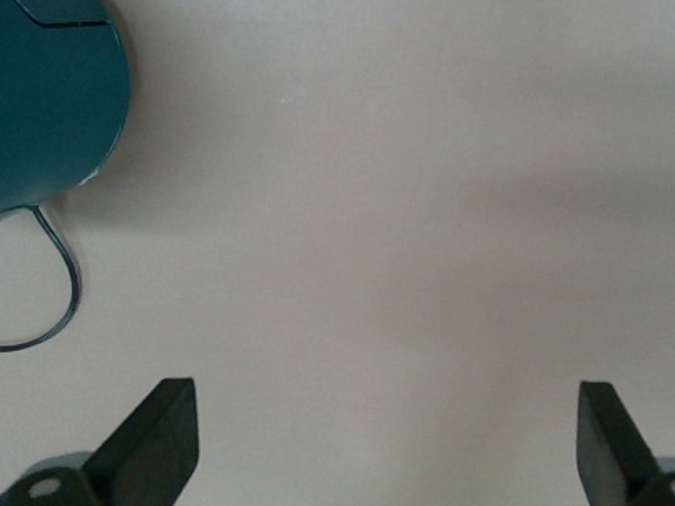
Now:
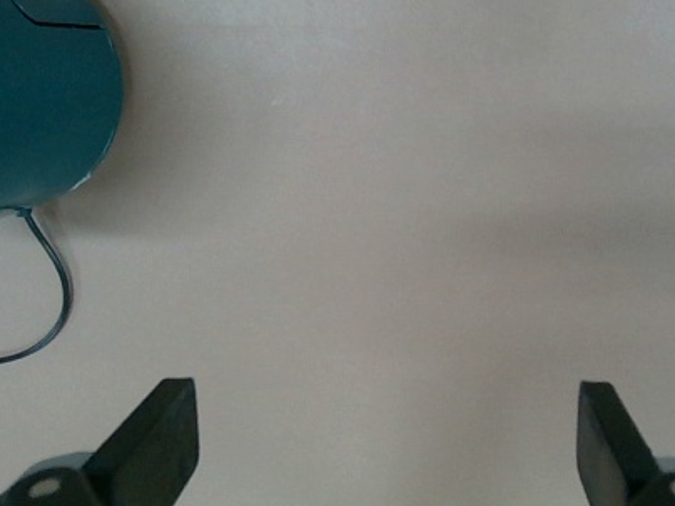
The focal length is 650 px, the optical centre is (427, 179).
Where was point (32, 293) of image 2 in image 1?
[41, 284]
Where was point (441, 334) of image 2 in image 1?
[447, 332]
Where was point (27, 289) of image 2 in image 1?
[36, 280]
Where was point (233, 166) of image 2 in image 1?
[241, 163]
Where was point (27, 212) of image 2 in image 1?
[35, 208]
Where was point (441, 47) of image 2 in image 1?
[454, 47]
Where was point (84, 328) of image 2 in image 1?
[93, 318]
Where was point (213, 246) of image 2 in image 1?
[220, 242]
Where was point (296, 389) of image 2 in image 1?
[302, 382]
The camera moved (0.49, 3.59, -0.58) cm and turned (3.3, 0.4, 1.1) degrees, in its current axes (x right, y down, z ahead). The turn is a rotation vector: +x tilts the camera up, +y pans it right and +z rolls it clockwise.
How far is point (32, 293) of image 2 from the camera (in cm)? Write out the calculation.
In image 1: (41, 284)
Lens distortion: small
Without the rotation = (41, 284) rotated by (-3.3, -0.4, -1.1) degrees = (33, 331)
Disparity in y = 331 - 293 = 38 px
Pixels from centre = 331 - 179 = 152 px
Depth = (focal length · move down - pixels from centre · move ahead) / disparity = (650 · 3.59 - 152 · (-0.58)) / 38 = (2333.5 - (-88.16)) / 38 = 2421.66 / 38 = 63.7 cm
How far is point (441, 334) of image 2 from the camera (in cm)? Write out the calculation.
In image 1: (447, 332)
Lens distortion: small
Without the rotation = (447, 332) rotated by (-3.3, -0.4, -1.1) degrees = (446, 372)
Disparity in y = 372 - 334 = 38 px
Pixels from centre = 372 - 179 = 193 px
Depth = (focal length · move down - pixels from centre · move ahead) / disparity = (650 · 3.59 - 193 · (-0.58)) / 38 = (2333.5 - (-111.94)) / 38 = 2445.44 / 38 = 64.4 cm
